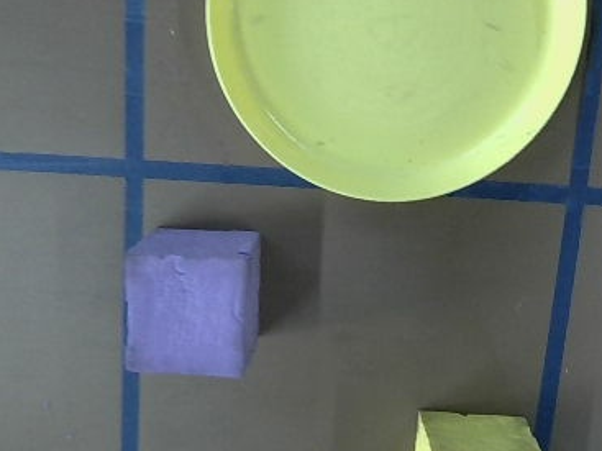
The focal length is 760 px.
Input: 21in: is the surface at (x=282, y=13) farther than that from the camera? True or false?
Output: False.
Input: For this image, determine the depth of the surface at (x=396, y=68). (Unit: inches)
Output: Roughly 15.2in.
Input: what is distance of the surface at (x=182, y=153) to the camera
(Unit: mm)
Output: Roughly 406mm.
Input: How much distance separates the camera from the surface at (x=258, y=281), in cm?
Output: Roughly 40.6cm.
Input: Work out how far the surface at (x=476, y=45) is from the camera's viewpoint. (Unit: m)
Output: Roughly 0.382m.
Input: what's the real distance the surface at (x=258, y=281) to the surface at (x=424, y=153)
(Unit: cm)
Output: Roughly 11.1cm.
